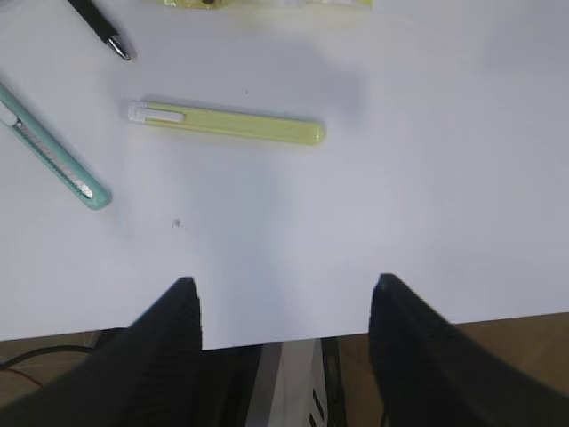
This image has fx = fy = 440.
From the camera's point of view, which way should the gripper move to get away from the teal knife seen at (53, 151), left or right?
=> Right
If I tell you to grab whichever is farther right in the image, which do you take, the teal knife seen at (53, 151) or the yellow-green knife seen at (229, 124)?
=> The yellow-green knife
